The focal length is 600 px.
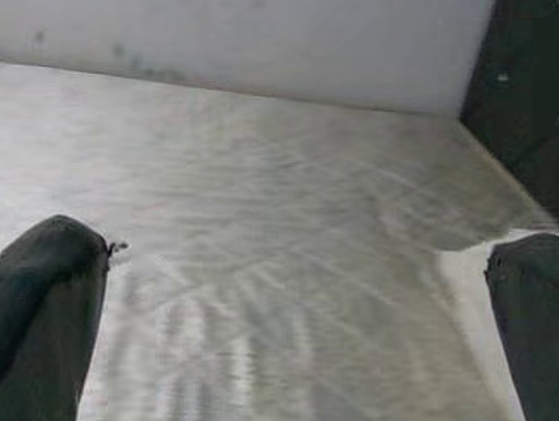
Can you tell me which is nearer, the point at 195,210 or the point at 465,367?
the point at 465,367

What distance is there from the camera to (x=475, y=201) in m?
1.132

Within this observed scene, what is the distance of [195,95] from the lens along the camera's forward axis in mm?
1385

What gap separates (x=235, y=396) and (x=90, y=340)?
546mm

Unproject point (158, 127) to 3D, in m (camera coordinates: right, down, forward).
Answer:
(-0.242, -0.164, 1.189)

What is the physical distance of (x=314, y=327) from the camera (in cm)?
73.6

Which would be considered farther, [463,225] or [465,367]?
[463,225]

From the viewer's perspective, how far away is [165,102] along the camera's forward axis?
4.318ft

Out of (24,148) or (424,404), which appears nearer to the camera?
(424,404)

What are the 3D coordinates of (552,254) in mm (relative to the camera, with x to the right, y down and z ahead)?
(41, 7, 92)

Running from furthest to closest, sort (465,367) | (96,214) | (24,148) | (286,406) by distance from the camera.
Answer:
(24,148) → (96,214) → (465,367) → (286,406)

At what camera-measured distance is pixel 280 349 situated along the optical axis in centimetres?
69.0

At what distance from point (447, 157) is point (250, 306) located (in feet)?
2.346

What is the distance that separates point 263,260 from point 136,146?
1.280 feet

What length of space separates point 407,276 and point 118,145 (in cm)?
56.4

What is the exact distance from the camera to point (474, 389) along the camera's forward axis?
2.268ft

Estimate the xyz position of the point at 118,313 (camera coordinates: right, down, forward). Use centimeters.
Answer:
(-18.8, 12.1, 69.0)

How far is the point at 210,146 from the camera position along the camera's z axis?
3.756ft

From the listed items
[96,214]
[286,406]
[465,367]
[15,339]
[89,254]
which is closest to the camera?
[15,339]

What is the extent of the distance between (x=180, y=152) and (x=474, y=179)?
0.584 metres

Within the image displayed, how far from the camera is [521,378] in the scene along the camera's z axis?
0.320 ft

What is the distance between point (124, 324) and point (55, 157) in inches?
17.31

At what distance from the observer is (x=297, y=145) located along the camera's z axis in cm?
122.4
